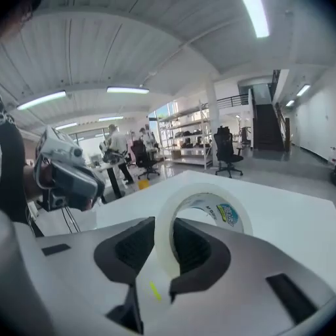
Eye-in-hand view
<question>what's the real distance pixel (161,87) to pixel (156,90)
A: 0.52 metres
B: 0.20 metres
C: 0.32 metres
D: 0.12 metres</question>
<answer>D</answer>
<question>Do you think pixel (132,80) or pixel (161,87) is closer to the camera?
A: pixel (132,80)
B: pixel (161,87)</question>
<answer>A</answer>
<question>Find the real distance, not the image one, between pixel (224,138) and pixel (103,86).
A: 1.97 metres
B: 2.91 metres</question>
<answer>A</answer>
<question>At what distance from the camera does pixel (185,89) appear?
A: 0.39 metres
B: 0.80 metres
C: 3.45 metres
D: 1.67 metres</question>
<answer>D</answer>
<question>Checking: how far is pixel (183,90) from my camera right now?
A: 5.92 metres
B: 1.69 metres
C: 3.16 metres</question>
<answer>B</answer>
